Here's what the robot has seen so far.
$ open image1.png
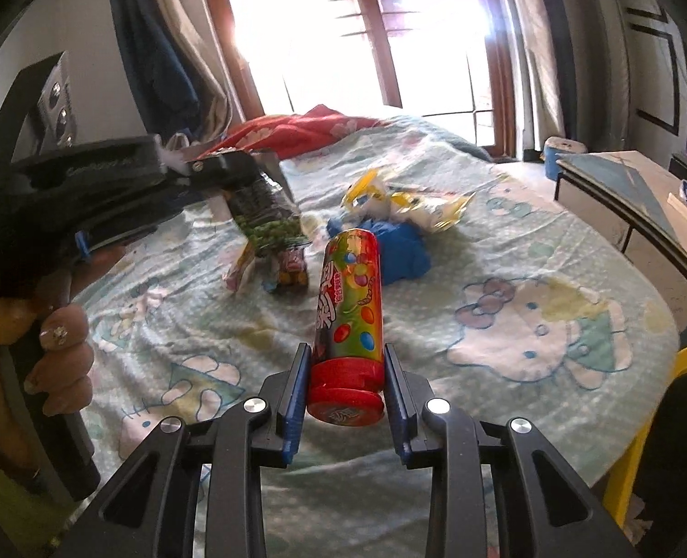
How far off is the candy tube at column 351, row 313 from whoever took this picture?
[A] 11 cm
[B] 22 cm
A
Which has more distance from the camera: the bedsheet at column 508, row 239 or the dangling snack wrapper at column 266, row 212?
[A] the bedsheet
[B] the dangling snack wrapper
A
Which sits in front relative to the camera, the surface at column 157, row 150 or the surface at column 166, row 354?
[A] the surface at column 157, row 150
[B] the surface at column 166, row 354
A
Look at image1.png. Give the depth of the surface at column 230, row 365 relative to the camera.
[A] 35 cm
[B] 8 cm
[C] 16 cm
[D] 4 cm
C
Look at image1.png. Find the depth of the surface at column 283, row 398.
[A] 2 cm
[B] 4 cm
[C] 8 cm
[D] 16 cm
C
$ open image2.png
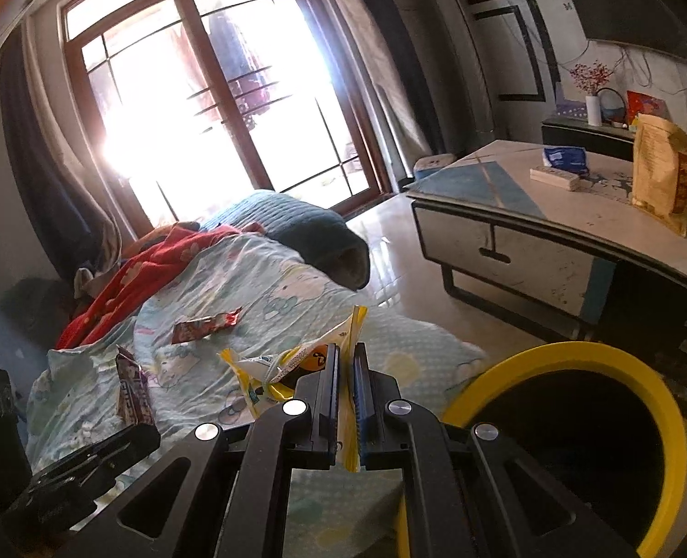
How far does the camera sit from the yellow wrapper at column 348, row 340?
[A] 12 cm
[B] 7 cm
A
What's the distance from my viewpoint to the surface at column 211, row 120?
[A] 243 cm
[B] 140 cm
B
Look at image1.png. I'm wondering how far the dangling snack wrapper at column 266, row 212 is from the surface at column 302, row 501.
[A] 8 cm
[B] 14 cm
B
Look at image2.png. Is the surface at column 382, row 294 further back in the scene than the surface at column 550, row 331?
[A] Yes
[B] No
A
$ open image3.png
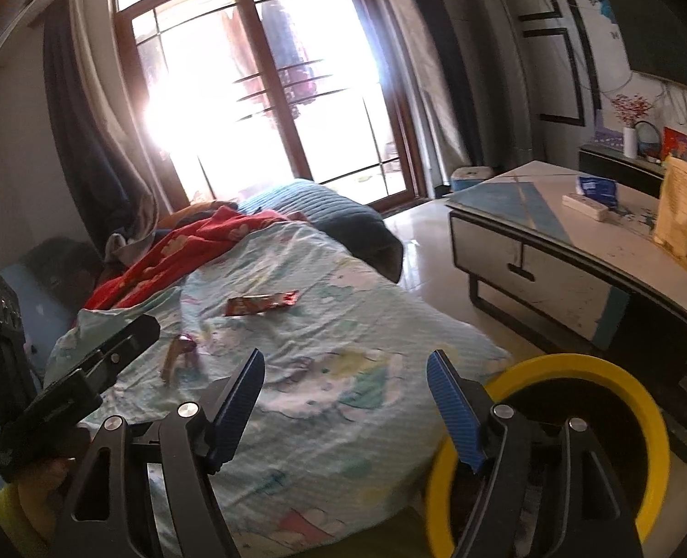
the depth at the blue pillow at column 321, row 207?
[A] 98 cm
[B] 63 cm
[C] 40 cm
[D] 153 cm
A
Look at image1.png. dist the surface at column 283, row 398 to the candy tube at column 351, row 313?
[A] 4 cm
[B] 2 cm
A
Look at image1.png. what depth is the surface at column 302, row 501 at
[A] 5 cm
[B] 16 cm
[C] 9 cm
C
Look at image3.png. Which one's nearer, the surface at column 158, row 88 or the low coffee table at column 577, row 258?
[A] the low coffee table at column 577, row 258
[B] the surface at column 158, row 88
A
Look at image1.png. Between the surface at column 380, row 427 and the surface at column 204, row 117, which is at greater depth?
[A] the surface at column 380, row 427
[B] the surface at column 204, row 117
B
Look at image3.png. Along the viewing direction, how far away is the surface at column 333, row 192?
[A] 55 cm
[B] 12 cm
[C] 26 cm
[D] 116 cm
D
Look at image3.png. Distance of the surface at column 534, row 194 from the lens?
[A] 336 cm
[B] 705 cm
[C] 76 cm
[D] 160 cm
C
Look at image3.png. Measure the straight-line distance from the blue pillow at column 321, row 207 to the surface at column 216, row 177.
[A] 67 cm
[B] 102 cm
B
